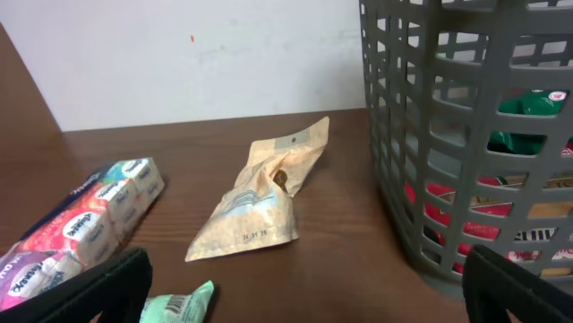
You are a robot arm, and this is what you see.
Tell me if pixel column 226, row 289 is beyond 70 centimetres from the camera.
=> nope
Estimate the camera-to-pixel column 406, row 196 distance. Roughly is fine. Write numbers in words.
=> twenty-five centimetres
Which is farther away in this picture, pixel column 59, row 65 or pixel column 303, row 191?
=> pixel column 59, row 65
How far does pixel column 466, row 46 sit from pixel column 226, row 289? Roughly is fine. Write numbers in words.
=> thirty-nine centimetres
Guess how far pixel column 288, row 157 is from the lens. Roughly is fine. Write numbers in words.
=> thirty-eight centimetres
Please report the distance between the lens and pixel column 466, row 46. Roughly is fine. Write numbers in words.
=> thirty-five centimetres
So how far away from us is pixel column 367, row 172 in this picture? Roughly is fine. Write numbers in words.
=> forty-two centimetres
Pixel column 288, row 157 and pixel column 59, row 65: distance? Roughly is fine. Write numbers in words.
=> fifty-four centimetres
